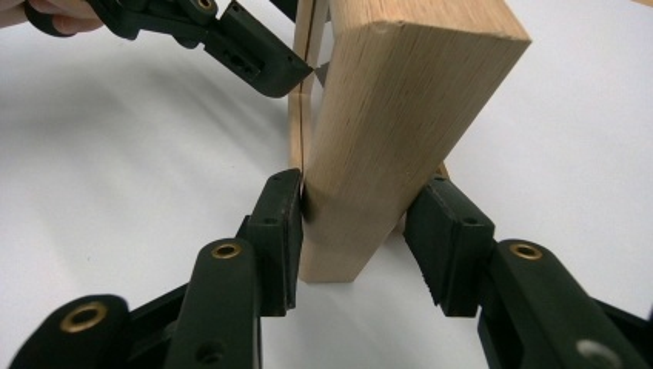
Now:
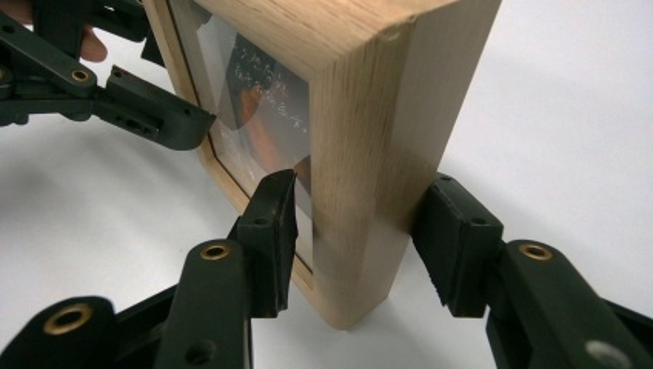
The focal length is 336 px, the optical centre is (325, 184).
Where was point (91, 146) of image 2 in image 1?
[148, 68]
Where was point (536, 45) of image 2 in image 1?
[563, 48]
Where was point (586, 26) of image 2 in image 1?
[608, 40]
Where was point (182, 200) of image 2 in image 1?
[233, 125]
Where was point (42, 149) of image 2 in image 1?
[100, 64]
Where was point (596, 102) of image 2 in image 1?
[609, 102]
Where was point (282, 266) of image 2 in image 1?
on the gripper
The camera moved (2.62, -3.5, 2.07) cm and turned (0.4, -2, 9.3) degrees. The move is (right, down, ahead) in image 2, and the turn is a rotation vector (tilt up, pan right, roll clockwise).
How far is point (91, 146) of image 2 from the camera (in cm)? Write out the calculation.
Same point in image 1: (148, 68)
Lens distortion: small
Corrected for the turn = (148, 68) rotated by (-0.4, 2, -9.3) degrees = (147, 101)
Parallax in x = 147 - 91 = 56 px
Pixels from centre = 147 - 325 = -178 px
Depth = (focal length * move right - pixels from centre * move ahead) / parallax = (336 * 2.62 - (-178) * 2.07) / 56 = (880.32 - (-368.46)) / 56 = 1248.78 / 56 = 22.3 cm
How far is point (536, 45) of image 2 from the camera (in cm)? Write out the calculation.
Same point in image 1: (563, 48)
Lens distortion: small
Corrected for the turn = (563, 48) rotated by (-0.4, 2, -9.3) degrees = (554, 9)
Parallax in y = 9 - 45 = -36 px
Pixels from centre = 9 - 184 = -175 px
Depth = (focal length * move down - pixels from centre * move ahead) / parallax = (336 * (-3.5) - (-175) * 2.07) / (-36) = (-1176 - (-362.25)) / (-36) = -813.75 / (-36) = 22.6 cm
